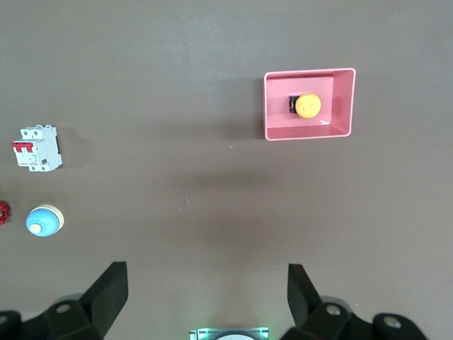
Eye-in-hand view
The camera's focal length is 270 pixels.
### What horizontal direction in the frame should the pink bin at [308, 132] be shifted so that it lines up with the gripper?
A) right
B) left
B

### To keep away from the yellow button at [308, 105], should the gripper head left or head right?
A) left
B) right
A

